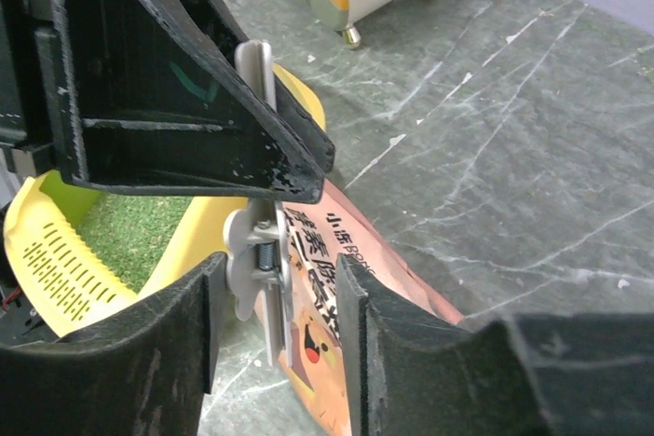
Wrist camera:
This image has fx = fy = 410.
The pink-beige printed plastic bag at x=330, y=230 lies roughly 0.190 meters from the fingertips.
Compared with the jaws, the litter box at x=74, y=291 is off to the left.
